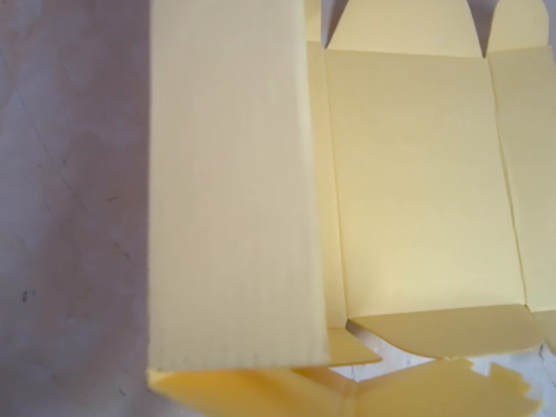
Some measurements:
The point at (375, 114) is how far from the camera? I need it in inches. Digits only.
8.1

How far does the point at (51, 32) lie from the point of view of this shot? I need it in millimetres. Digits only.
193

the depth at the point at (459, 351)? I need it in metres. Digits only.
0.166

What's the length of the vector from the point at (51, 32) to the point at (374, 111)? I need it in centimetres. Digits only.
16.7

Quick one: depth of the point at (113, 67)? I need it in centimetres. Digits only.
19.3

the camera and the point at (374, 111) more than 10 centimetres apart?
Yes.

